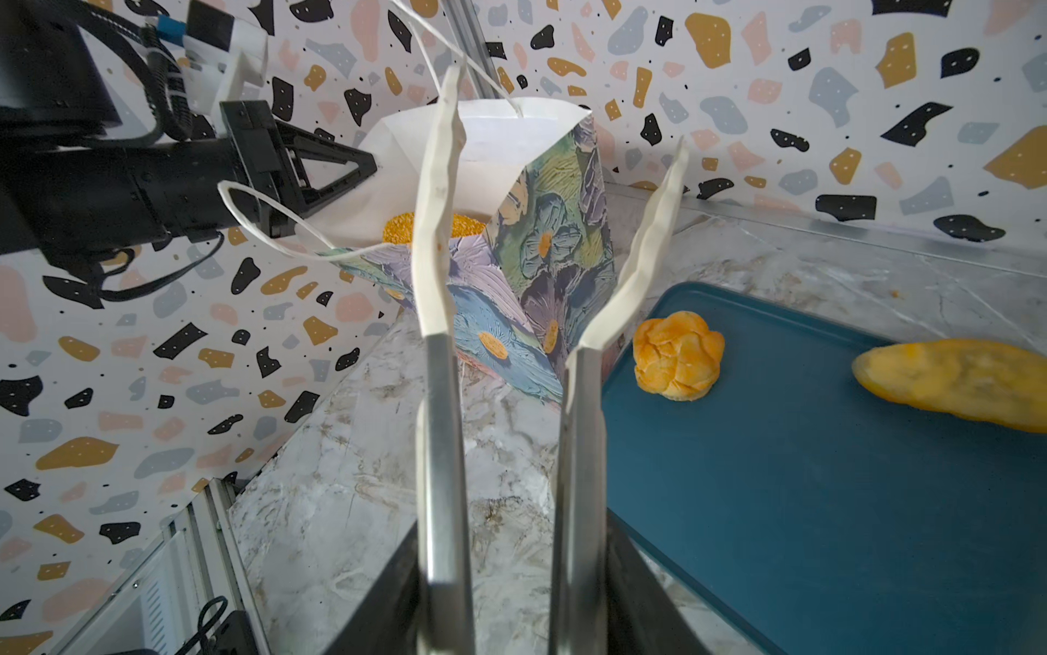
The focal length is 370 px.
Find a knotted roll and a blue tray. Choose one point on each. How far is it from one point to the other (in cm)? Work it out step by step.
Knotted roll: at (677, 353), depth: about 35.6 cm
Blue tray: at (823, 510), depth: about 28.7 cm
Difference in the image plane: about 13.8 cm
Depth difference = 35.6 - 28.7 = 6.9 cm
Distance = sqrt(difference in the image plane^2 + depth difference^2) = sqrt(13.8^2 + 6.9^2) = 15.4 cm
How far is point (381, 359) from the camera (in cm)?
57.7
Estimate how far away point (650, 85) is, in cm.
48.1
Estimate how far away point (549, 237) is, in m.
0.249
